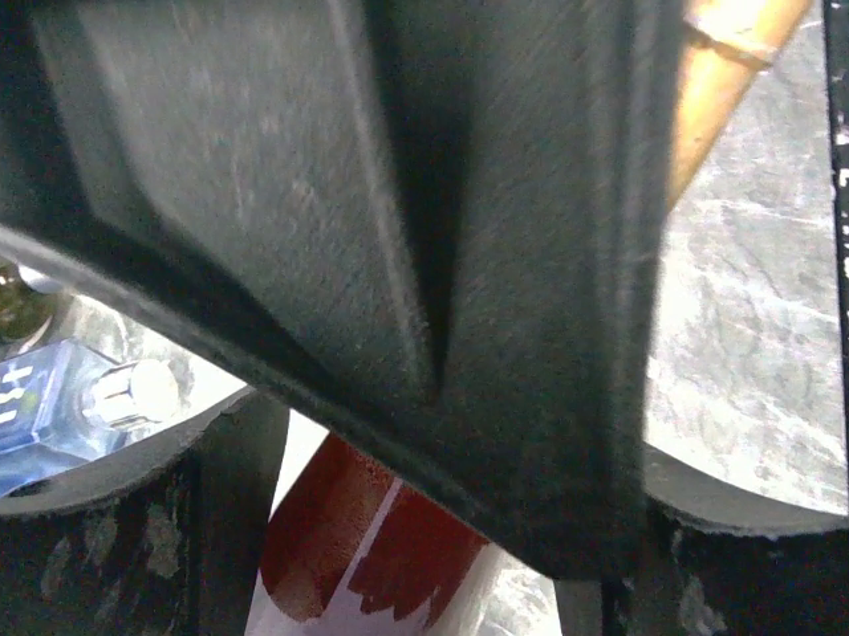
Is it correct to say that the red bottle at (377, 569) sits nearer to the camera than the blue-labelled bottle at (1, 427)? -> yes
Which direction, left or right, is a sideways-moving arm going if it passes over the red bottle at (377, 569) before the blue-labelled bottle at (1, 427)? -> left
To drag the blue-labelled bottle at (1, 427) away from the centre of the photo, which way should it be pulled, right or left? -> left
